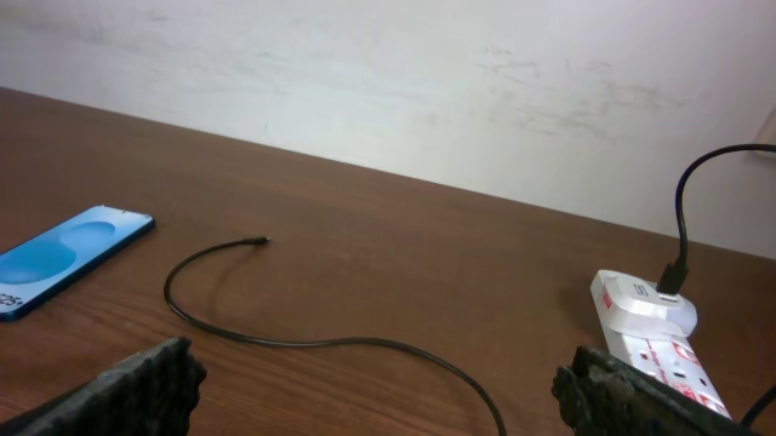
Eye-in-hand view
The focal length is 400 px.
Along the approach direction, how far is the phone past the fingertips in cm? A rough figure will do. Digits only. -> 22
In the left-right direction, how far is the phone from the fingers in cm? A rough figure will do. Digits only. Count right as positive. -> -30
